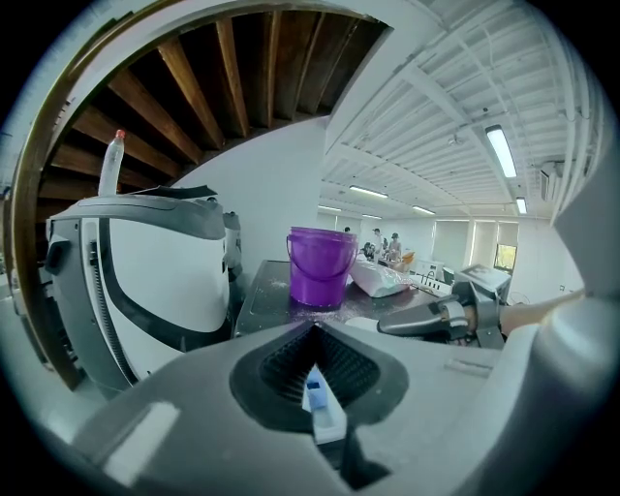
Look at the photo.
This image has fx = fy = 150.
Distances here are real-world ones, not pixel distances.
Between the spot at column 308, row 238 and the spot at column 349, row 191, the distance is 414 cm.
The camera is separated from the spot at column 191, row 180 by 117 cm.
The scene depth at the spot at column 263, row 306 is 27 cm.
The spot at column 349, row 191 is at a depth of 393 cm.
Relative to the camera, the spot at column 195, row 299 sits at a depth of 32 cm.
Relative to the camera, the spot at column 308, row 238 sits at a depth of 28 cm.
